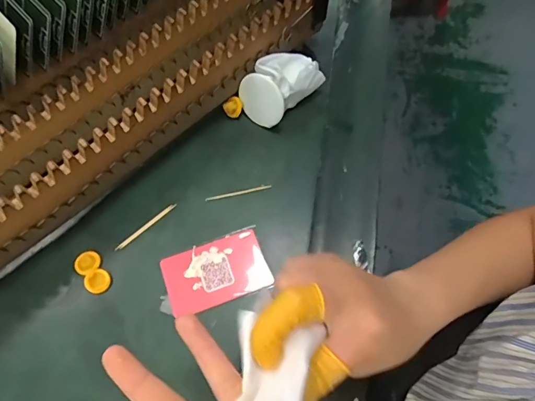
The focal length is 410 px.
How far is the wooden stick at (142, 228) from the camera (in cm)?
37.2
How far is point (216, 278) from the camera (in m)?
0.35
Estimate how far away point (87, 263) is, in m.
0.35
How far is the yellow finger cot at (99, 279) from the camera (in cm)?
34.9
